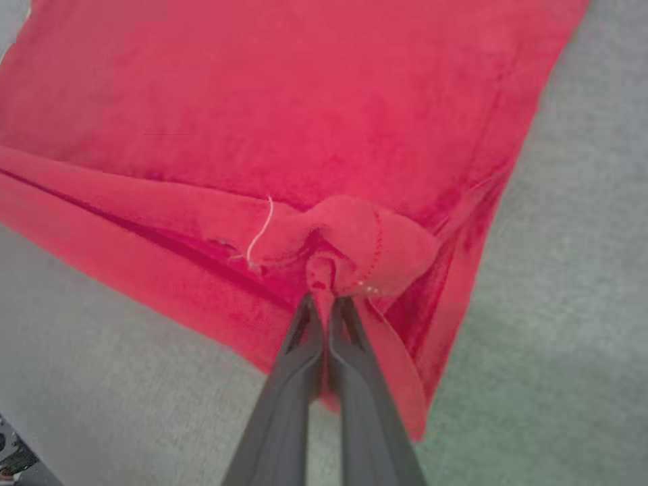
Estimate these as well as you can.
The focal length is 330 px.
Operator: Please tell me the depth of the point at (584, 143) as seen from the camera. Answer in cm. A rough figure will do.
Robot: 14 cm.
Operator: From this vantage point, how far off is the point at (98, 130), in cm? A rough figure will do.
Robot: 22 cm.
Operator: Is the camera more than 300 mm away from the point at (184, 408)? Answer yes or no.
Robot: No.
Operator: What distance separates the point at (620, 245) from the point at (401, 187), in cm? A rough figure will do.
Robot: 9 cm.
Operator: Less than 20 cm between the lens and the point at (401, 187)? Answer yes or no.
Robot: Yes.
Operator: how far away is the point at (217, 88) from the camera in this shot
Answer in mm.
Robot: 197 mm.
